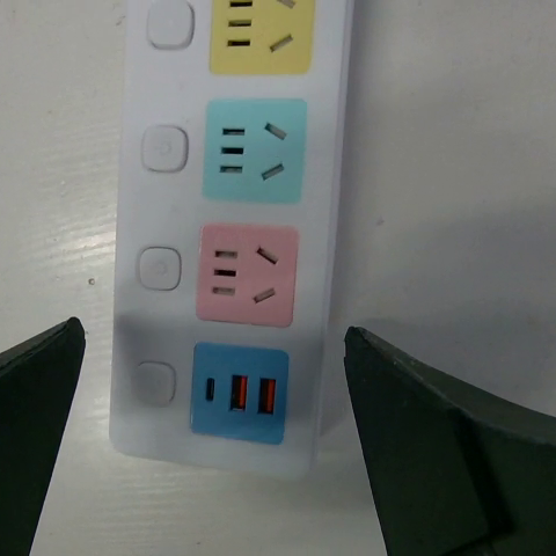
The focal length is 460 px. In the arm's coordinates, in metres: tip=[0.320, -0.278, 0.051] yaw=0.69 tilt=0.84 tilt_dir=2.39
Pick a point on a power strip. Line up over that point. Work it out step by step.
Power strip: at (236, 81)
Spot straight below the gripper: (216, 332)
Offset right in the picture: about 0.006 m
Offset up in the picture: about 0.083 m
Picture right, in the arm's axes = (cos(yaw), sin(yaw)) = (cos(0.69), sin(0.69)) = (0.771, 0.637)
Picture up, in the arm's axes = (-sin(yaw), cos(yaw)) = (-0.637, 0.771)
Move = offset right * picture right + offset up * picture up = 0.006 * (0.771, 0.637) + 0.083 * (-0.637, 0.771) = (-0.048, 0.068) m
Goal = tip + move = (0.320, -0.278) + (-0.048, 0.068) = (0.272, -0.210) m
Distance to move = sqrt((-0.048)^2 + 0.068^2) = 0.083 m
Lined up before moving (within 0.02 m)? 0.083 >= 0.02, so no
